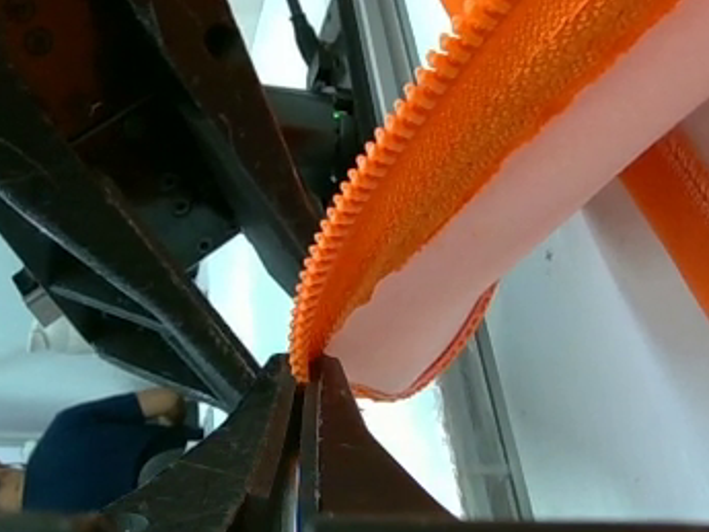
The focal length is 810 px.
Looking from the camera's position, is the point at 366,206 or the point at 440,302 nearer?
the point at 366,206

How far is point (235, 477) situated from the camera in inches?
3.43

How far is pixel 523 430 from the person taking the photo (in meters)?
0.257

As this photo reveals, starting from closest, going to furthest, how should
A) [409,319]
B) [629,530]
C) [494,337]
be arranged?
[629,530], [409,319], [494,337]

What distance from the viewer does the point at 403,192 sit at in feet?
0.412

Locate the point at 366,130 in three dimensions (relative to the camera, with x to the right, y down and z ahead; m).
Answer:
(0.006, -0.068, 0.403)

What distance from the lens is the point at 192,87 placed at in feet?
0.548

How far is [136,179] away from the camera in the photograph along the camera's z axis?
0.619 feet

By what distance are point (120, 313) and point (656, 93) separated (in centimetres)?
11.9

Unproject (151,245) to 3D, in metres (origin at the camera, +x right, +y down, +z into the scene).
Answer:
(-0.041, -0.004, 0.162)

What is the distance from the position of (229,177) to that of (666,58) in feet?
0.309

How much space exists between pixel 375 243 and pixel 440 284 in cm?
2.7

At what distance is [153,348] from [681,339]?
0.126 metres

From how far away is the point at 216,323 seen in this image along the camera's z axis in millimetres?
166

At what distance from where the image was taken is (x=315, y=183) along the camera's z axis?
39.5 centimetres

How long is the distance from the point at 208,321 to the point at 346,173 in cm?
24.6

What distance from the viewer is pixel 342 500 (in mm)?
81

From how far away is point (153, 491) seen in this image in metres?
0.084

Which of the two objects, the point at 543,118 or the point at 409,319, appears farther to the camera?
the point at 409,319

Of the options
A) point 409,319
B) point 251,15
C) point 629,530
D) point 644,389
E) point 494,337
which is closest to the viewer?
point 629,530

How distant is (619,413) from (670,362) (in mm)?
23

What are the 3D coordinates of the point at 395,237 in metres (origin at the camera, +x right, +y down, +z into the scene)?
(0.007, -0.005, 0.134)
